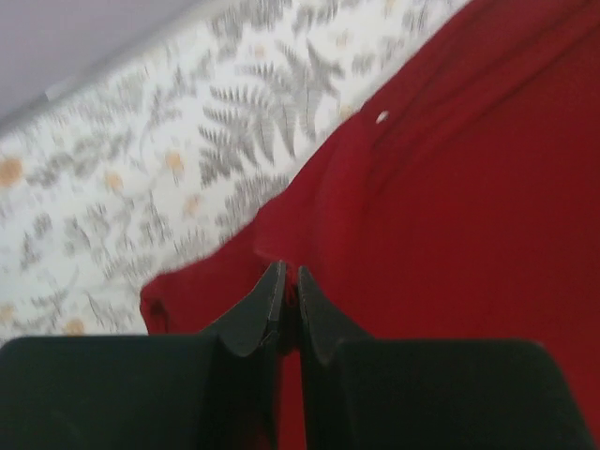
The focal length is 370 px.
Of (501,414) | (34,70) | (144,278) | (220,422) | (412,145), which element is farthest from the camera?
(34,70)

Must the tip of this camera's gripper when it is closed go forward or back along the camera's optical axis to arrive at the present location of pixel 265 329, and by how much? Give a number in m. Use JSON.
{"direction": "back", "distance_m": 0.064}

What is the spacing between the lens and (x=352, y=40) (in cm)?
31.8

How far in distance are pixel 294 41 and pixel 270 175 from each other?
0.125 metres

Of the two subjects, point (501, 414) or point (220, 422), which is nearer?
point (501, 414)

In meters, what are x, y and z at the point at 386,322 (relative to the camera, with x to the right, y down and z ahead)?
(0.064, 0.065, 0.251)

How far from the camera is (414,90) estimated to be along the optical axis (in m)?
0.291

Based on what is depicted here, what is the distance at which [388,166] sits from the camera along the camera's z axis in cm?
28.2

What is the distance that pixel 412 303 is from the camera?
25.2 centimetres

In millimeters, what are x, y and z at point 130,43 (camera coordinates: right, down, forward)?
(-153, -175, 344)

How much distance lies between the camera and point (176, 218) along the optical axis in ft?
1.014

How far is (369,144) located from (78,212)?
0.256 m

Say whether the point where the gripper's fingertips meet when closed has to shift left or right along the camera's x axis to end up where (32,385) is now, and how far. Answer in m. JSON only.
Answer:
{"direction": "left", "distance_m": 0.021}

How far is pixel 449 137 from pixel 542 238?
95 millimetres

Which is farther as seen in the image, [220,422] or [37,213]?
[37,213]

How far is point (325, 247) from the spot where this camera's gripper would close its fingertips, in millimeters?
98

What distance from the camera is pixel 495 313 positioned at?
0.788 feet

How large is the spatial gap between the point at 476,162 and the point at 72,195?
335mm

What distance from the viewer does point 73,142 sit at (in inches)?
13.08

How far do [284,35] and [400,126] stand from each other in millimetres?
136

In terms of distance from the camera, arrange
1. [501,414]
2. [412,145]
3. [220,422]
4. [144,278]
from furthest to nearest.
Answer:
[144,278] → [412,145] → [220,422] → [501,414]

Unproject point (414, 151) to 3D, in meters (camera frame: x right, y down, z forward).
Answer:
(0.093, -0.059, 0.279)

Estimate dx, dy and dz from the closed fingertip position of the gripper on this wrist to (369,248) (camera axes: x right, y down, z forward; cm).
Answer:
(5.6, -0.3, 11.3)

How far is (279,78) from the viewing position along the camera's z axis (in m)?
0.320

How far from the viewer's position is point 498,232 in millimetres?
252

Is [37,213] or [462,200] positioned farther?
[37,213]

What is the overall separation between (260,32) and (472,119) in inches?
7.79
